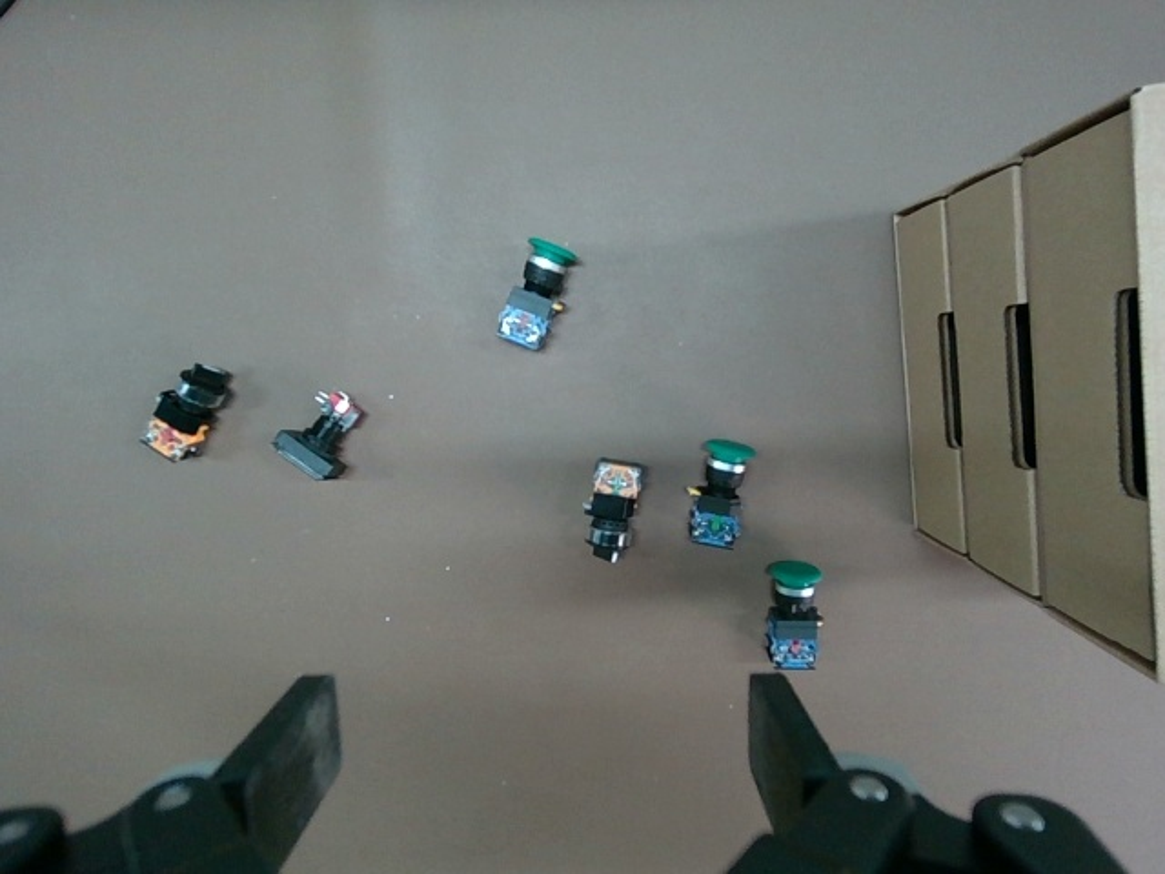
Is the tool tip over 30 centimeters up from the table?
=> yes
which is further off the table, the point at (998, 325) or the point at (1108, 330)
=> point at (1108, 330)
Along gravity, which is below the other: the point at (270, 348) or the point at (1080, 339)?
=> point at (270, 348)
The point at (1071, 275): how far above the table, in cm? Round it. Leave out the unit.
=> 21
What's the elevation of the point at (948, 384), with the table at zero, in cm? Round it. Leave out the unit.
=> 7
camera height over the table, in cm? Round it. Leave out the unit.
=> 55
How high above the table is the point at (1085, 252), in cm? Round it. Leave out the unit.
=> 22
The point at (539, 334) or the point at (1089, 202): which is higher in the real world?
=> point at (1089, 202)
